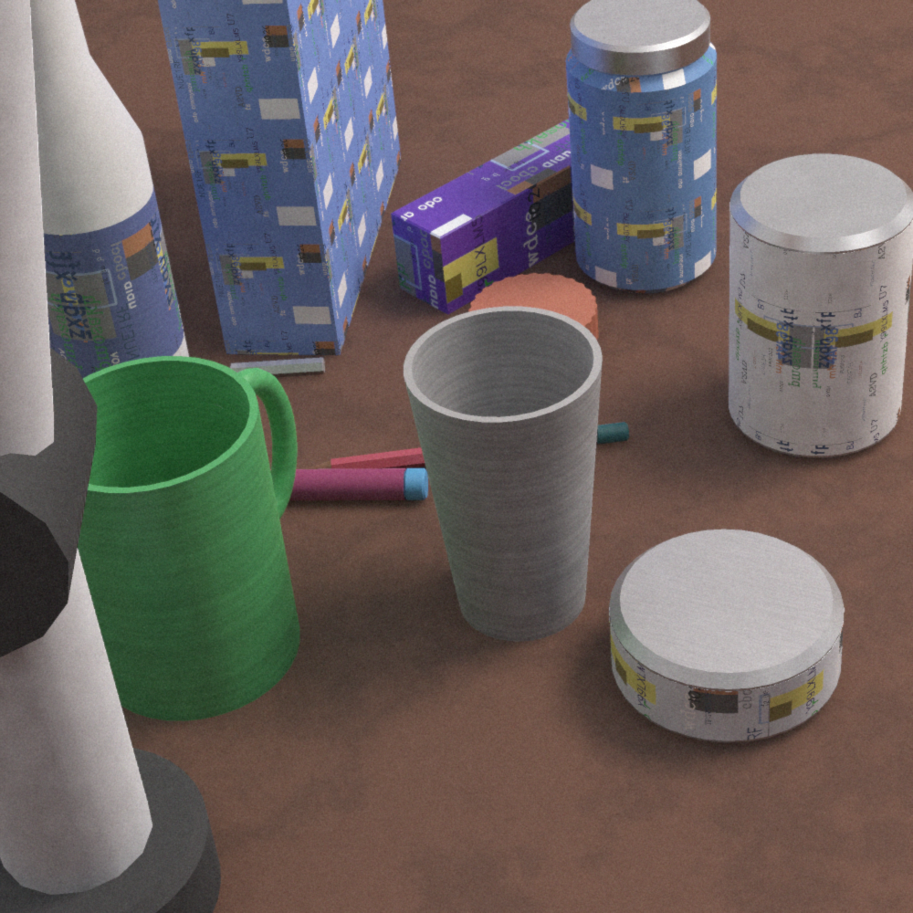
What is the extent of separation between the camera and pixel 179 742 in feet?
2.292

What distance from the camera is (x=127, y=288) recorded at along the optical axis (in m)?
0.793

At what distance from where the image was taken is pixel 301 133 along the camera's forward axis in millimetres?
816

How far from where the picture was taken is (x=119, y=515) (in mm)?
646

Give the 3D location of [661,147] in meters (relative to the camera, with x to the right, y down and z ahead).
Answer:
(0.093, -0.140, 0.853)

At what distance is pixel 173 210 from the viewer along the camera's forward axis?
1010 mm

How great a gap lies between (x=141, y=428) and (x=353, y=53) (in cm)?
27.3

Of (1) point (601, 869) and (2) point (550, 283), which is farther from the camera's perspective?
(2) point (550, 283)

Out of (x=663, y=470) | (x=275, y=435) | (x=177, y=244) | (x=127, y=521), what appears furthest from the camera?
(x=177, y=244)

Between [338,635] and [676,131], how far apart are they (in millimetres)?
285

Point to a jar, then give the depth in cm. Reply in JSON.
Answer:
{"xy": [643, 141], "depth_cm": 85.0}

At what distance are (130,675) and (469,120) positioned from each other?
471 millimetres

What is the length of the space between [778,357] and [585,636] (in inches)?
5.66

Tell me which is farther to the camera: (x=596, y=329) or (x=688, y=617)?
(x=596, y=329)

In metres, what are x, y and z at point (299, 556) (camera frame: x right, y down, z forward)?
(-0.065, 0.041, 0.777)

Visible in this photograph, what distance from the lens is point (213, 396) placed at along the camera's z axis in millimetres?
704

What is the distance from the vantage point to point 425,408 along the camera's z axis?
660 mm

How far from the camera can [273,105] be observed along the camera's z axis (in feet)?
2.653
